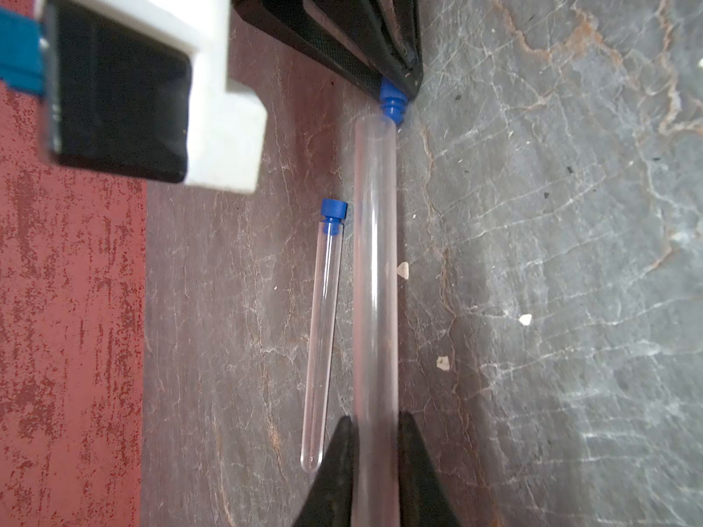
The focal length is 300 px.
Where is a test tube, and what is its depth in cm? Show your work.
Pixel: (333, 209)
Opposite edges: (308, 472), (334, 199)
Apparent size = sqrt((334 - 308)^2 + (472 - 199)^2) = 274 px
Real size: about 16.4 cm
Depth = focal length * real size / apparent size = 300 * 16.4 / 274 = 18.0 cm
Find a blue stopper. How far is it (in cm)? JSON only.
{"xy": [392, 97], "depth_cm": 15.6}
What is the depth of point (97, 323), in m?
0.430
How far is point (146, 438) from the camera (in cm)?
42.3
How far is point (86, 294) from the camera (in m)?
0.421
